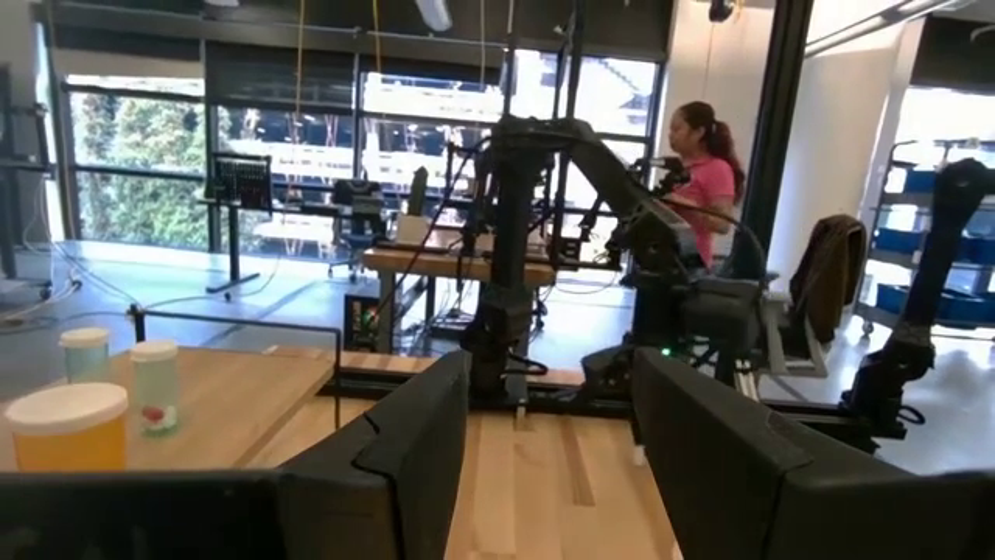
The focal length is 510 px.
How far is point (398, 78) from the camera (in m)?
3.897
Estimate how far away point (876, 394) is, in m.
0.770
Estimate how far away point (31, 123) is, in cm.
337.0
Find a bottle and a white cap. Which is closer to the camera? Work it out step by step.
Bottle: pixel (153, 355), depth: about 32.9 cm
White cap: pixel (64, 409), depth: about 23.5 cm
Depths: 23.5 < 32.9
Closer to the camera: white cap
